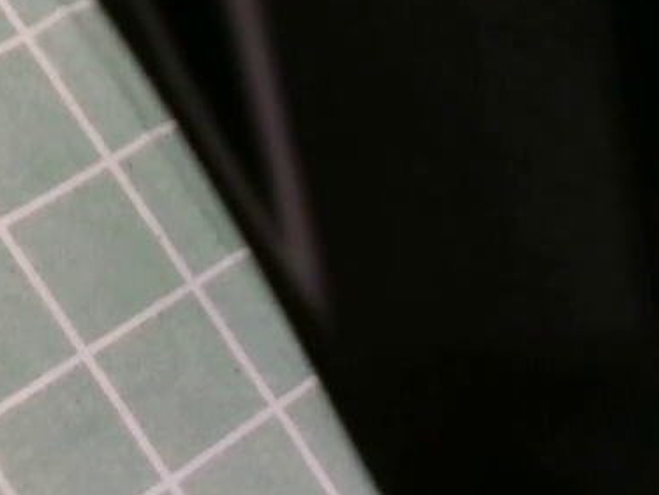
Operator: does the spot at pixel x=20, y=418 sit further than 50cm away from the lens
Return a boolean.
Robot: False
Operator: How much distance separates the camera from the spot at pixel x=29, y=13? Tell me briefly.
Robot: Around 33.7cm.
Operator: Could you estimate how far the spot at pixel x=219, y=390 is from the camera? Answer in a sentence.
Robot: I'd estimate 33.4cm.
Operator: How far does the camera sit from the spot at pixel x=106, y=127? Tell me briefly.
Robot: Close to 33.7cm.
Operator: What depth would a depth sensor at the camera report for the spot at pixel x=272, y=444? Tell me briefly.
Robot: Looks like 33.7cm.
